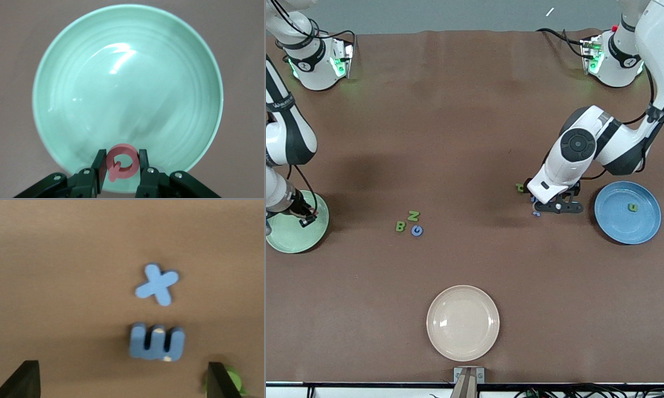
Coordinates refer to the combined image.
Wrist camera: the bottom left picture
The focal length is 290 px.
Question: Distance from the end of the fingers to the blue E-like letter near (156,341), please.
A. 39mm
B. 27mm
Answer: A

